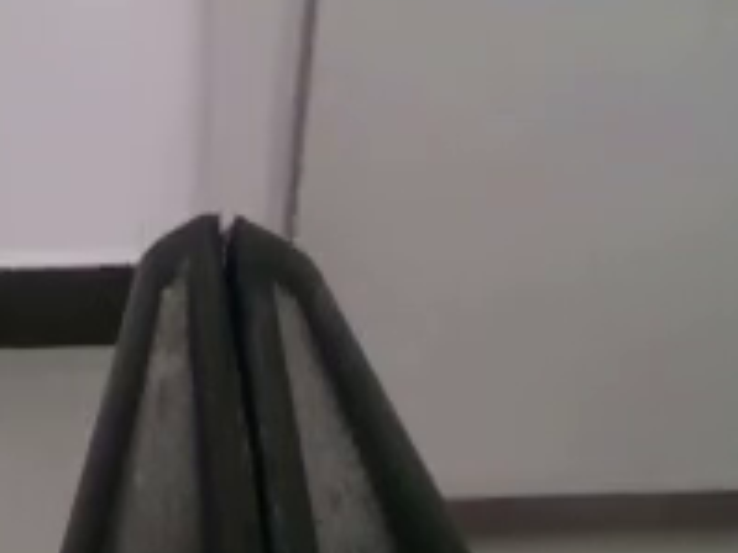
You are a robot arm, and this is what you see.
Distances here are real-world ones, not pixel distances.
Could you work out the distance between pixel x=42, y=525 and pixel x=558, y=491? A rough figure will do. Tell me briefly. About 262 millimetres.
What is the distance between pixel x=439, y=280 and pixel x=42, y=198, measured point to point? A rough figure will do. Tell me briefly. About 284 millimetres apart.
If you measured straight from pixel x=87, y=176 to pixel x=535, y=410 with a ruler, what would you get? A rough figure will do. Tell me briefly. Roughly 275 millimetres in a straight line.
